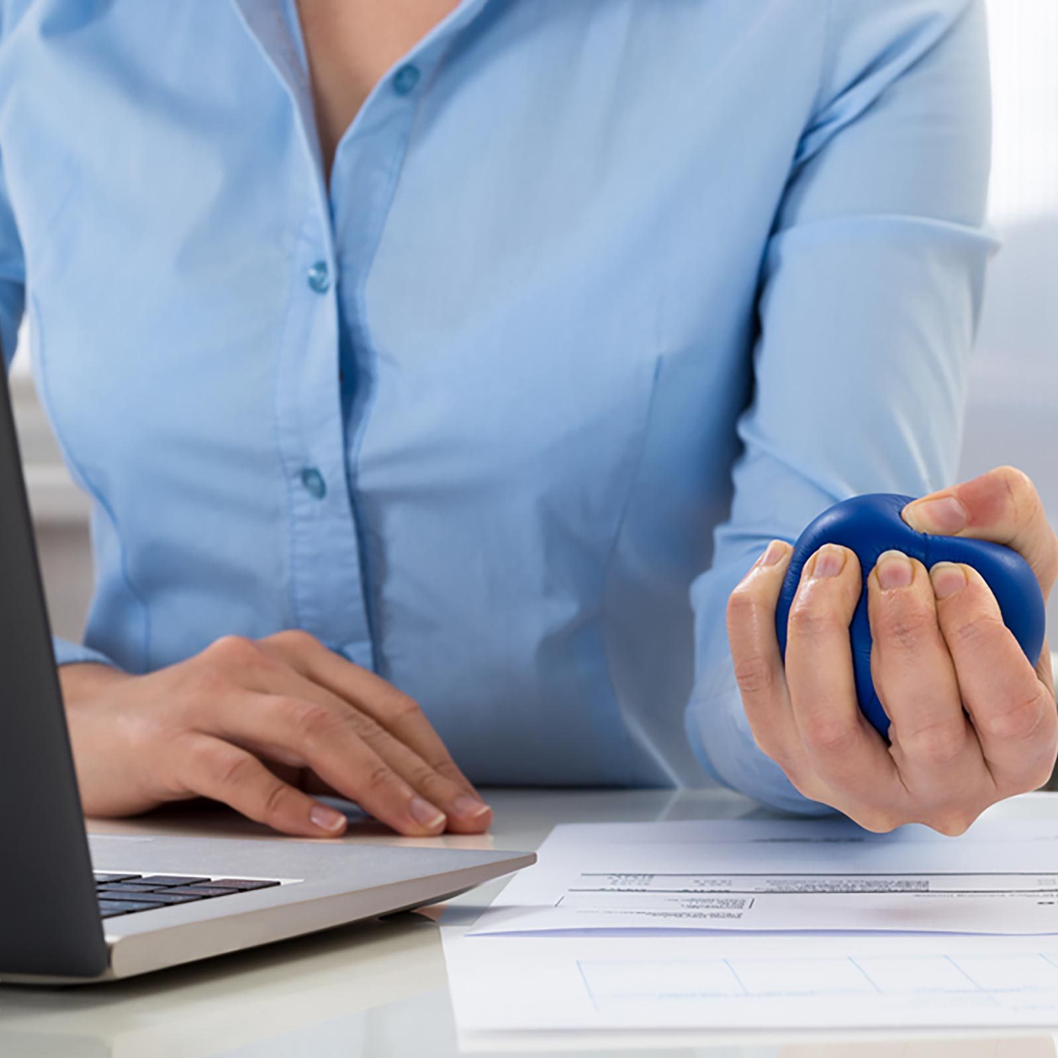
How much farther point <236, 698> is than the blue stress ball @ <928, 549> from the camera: 0.132 m.
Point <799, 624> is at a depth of 0.613 m.
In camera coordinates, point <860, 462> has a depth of 0.829 m.
